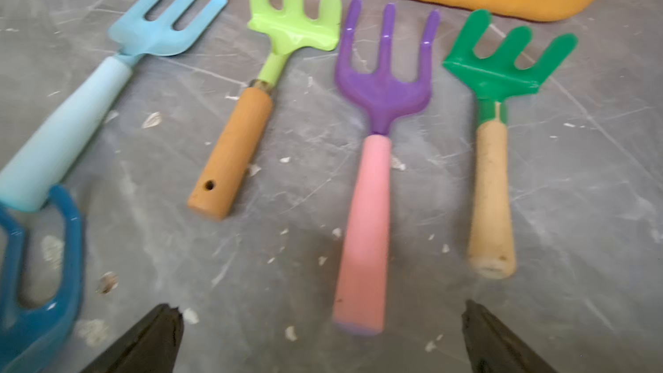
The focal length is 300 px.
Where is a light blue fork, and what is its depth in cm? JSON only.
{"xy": [36, 169], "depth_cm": 17.4}
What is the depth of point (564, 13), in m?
0.23
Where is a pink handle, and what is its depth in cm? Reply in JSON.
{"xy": [361, 287], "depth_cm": 15.2}
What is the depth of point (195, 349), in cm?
15.5
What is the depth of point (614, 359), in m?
0.16
